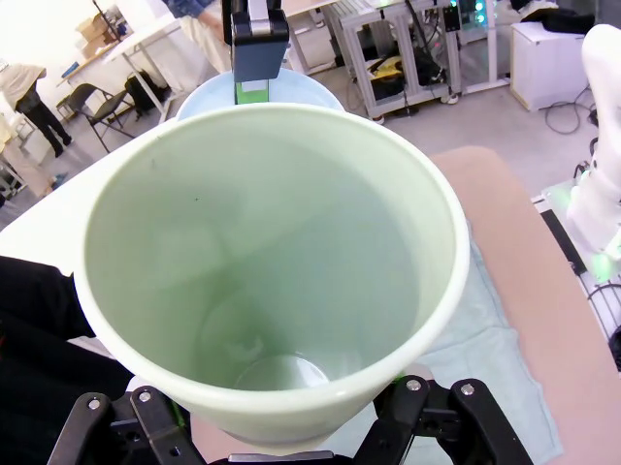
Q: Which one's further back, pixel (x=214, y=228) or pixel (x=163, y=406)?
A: Pixel (x=214, y=228).
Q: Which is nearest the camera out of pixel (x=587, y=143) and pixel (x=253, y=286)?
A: Pixel (x=253, y=286).
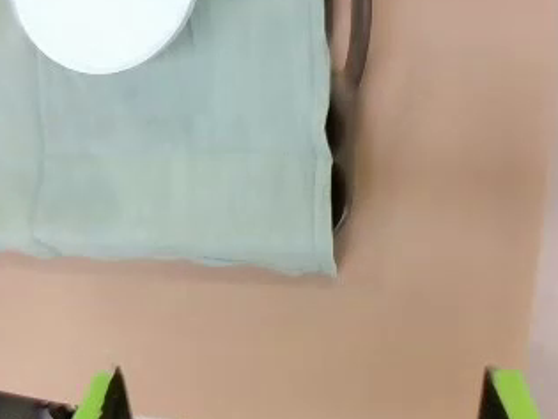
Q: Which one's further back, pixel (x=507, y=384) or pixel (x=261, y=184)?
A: Pixel (x=261, y=184).
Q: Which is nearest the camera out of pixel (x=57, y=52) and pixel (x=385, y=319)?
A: Pixel (x=57, y=52).
